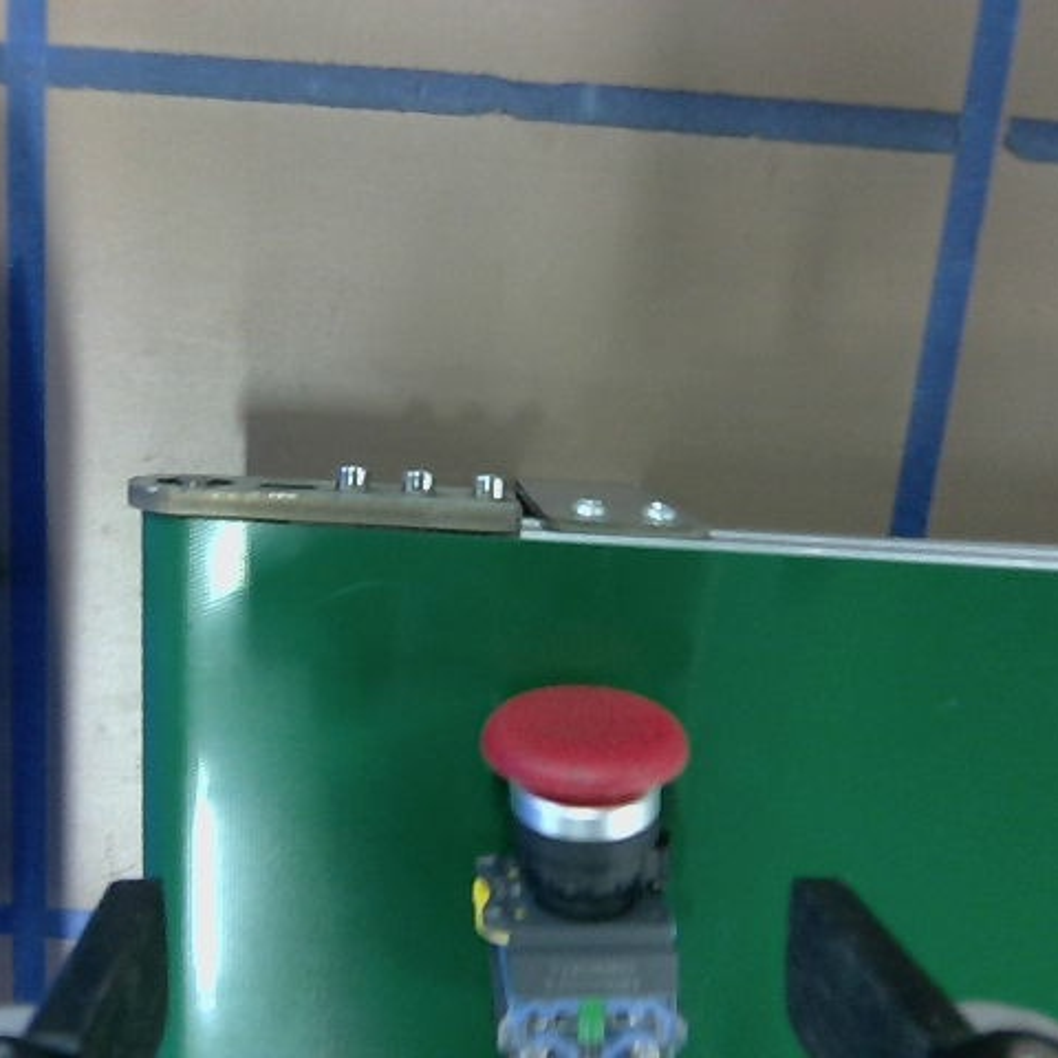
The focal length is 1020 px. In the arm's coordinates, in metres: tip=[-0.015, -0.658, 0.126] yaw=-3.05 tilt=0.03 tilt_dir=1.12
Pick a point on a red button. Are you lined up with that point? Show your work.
Red button: pixel (594, 748)
Where the gripper would land: (470, 759)
Gap right in the image ~ 0.026 m
Gap up in the image ~ 0.006 m
Image right, in the arm's axes = (cos(yaw), sin(yaw)) = (cos(-3.05), sin(-3.05)) = (-0.996, -0.091)
Image up, in the arm's axes = (-sin(yaw), cos(yaw)) = (0.091, -0.996)
Move = gap right * image right + gap up * image up = 0.026 * (-0.996, -0.091) + 0.006 * (0.091, -0.996) = (-0.025, -0.008) m
Target = tip + move = (-0.015, -0.658) + (-0.025, -0.008) = (-0.040, -0.666) m
Distance to move = sqrt((-0.025)**2 + (-0.008)**2) = 0.026 m
Lined up (within 0.02 m)? 0.026 >= 0.02, so no
